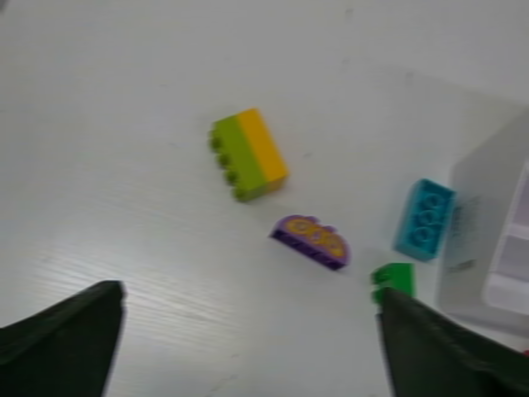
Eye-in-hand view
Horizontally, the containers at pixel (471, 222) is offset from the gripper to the right.
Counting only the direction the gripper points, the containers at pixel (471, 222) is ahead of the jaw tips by 170 millimetres.
